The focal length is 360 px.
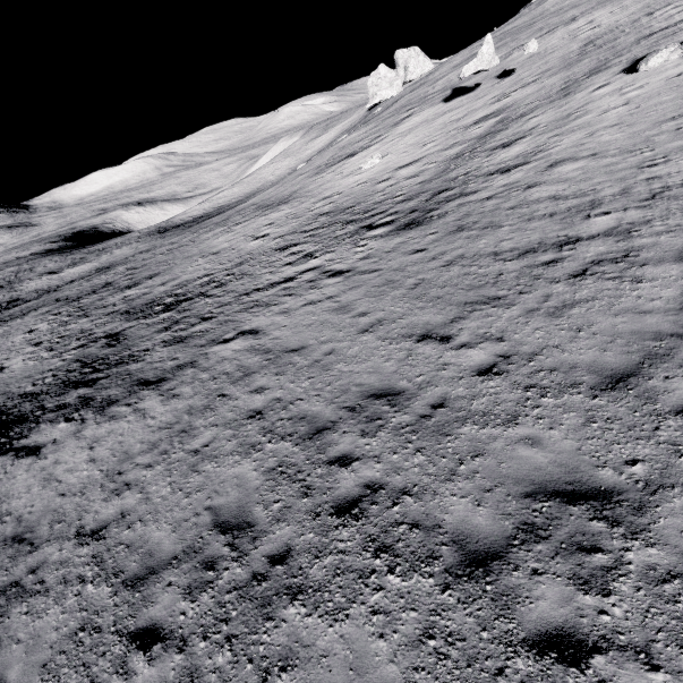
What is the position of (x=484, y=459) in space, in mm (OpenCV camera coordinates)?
(2407, 1987, 6234)

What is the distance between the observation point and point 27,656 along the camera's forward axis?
603cm

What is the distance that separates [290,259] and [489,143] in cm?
1341

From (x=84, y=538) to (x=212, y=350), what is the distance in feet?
23.7

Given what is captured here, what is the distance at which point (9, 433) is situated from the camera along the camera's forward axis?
1368 cm

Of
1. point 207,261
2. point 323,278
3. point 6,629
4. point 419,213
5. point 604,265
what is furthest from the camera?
point 207,261

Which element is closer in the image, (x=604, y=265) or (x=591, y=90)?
(x=604, y=265)

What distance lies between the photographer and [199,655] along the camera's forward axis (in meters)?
5.21

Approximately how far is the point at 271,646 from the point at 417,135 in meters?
33.9

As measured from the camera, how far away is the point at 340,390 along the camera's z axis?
9.18m

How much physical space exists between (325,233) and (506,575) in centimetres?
1914

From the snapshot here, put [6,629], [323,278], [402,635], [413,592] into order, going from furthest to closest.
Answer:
[323,278]
[6,629]
[413,592]
[402,635]

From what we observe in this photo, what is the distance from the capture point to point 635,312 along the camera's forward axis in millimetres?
7734

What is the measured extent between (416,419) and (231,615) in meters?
4.55

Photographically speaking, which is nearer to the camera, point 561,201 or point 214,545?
point 214,545

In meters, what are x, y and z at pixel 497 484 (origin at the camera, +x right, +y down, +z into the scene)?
(2.45, 2.24, 5.80)

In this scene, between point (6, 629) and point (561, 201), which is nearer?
point (6, 629)

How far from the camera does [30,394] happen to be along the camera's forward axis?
16.5 m

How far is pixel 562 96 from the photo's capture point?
69.1 feet

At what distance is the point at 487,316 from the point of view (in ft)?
31.2

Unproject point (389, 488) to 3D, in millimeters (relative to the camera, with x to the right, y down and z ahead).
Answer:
(820, 2563, 6395)

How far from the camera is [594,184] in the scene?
12987mm

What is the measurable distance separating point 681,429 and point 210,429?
31.5 ft
